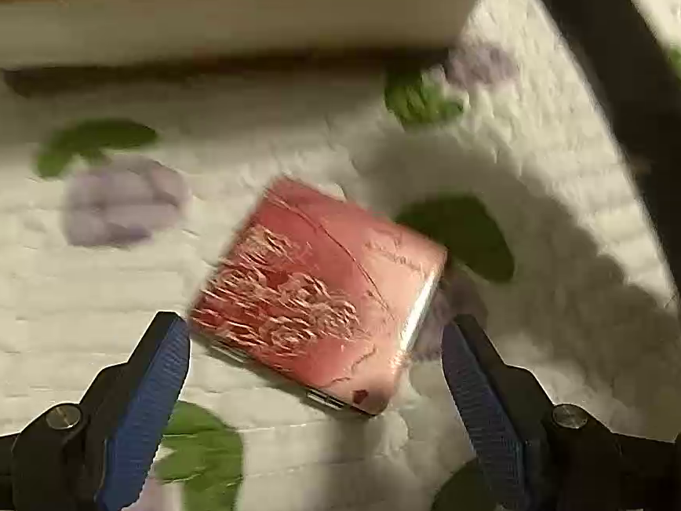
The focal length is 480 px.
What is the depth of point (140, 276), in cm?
16.3
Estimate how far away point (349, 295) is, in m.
0.149
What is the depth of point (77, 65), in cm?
18.1
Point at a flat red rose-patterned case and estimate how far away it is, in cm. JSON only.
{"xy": [324, 305], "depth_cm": 14.7}
